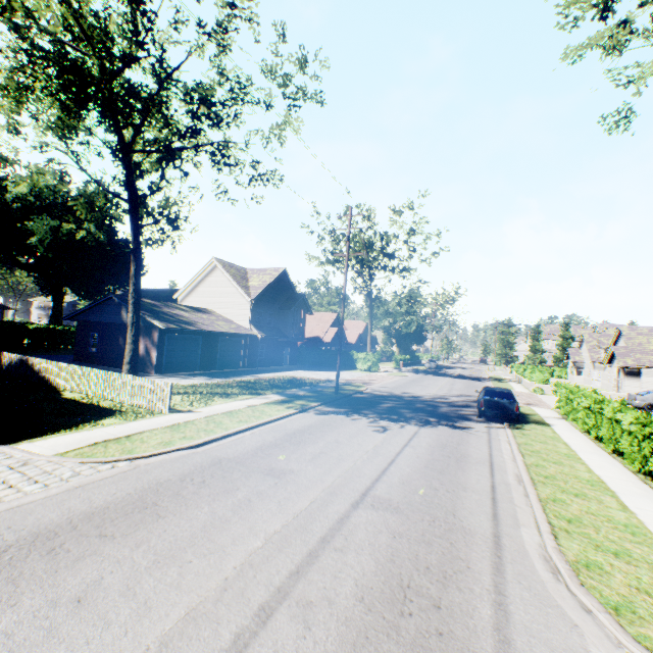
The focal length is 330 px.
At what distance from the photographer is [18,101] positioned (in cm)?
1376

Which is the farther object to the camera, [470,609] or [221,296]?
[221,296]

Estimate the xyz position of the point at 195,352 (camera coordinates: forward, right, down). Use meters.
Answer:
(26.81, -10.77, 2.14)

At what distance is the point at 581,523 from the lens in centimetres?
680

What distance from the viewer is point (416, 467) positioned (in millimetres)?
9484

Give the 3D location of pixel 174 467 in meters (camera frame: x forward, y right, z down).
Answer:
(8.12, -3.77, 3.52)

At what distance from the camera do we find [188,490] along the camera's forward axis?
705cm

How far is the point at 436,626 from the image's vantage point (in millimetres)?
4090

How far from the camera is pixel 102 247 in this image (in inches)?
1907

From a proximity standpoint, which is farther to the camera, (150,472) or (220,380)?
(220,380)

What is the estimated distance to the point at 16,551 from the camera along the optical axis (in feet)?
15.8

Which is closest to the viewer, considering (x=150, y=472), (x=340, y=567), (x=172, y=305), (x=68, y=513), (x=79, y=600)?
(x=79, y=600)

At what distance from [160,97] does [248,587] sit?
1489 cm

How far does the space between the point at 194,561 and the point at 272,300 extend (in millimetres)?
32239

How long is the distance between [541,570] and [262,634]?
4.55m

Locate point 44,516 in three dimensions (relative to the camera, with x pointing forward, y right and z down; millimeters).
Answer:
(5691, -4918, 3317)

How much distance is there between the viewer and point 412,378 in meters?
36.5

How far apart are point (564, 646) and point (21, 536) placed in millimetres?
7797

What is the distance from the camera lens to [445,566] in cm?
524

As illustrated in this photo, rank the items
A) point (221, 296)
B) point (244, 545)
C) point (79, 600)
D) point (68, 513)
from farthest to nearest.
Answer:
point (221, 296) > point (68, 513) > point (244, 545) > point (79, 600)

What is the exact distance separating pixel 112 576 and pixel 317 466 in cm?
524

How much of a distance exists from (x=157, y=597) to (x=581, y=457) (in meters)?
13.3

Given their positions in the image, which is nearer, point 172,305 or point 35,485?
point 35,485
